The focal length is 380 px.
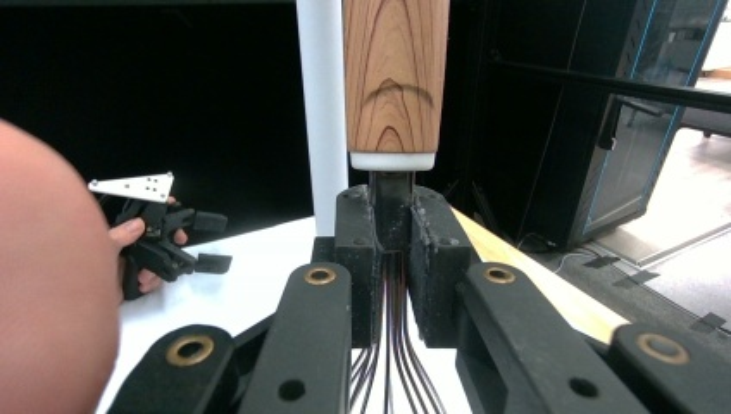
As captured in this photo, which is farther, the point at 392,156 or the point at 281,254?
the point at 281,254

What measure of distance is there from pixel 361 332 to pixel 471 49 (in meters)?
1.54

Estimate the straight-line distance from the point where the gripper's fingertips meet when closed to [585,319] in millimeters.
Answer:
450

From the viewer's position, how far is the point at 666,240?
6.162 feet

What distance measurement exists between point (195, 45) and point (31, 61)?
376 mm

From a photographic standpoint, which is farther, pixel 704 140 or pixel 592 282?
pixel 704 140

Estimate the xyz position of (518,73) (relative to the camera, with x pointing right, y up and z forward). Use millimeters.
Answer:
(539, 469, 1314)

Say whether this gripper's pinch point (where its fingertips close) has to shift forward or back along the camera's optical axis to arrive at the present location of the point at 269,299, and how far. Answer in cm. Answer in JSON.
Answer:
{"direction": "forward", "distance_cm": 36.3}

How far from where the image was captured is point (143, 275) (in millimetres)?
457

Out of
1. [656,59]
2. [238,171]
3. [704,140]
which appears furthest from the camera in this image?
[704,140]

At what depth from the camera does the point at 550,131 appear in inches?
56.15

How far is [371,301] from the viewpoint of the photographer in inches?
3.21

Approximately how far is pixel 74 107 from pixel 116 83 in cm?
12.0

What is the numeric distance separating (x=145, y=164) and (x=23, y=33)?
0.39 metres

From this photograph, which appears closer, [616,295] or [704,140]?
[616,295]

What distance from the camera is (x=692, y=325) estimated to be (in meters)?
1.39

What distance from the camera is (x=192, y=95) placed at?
1097mm

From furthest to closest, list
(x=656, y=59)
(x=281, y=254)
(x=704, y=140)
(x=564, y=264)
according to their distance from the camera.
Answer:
(x=704, y=140), (x=564, y=264), (x=656, y=59), (x=281, y=254)

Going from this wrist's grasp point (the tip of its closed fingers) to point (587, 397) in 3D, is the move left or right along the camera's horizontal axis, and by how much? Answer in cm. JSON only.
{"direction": "right", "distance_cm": 2.1}

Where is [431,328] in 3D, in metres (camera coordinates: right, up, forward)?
(0.015, -0.027, 0.082)

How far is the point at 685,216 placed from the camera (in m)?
2.09

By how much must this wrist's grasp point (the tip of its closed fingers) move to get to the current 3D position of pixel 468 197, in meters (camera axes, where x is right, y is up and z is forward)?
(0.467, 0.048, 1.618)

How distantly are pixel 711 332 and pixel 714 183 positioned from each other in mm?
1631

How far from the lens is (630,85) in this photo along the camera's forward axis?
3.250 feet

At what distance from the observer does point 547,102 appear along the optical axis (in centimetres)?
138.8

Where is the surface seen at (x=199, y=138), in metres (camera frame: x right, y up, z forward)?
(-0.510, 0.208, 1.150)

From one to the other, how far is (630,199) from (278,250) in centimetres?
204.6
